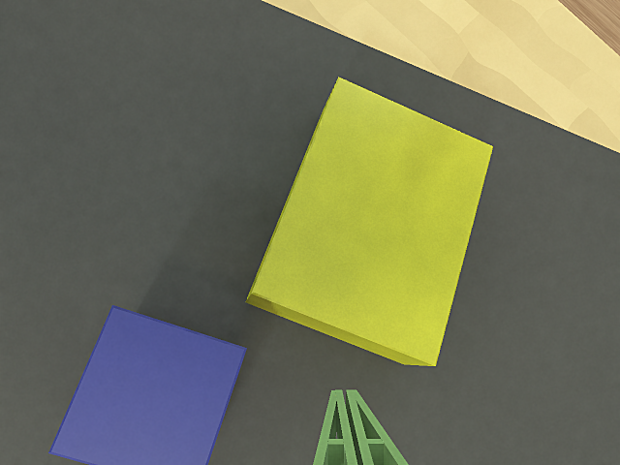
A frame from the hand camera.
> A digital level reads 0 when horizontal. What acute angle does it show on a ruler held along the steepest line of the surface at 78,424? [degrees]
0
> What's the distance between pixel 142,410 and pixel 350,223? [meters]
0.110
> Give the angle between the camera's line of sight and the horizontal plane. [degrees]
72
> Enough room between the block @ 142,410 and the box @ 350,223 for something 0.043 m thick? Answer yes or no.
no
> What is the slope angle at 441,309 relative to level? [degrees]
0
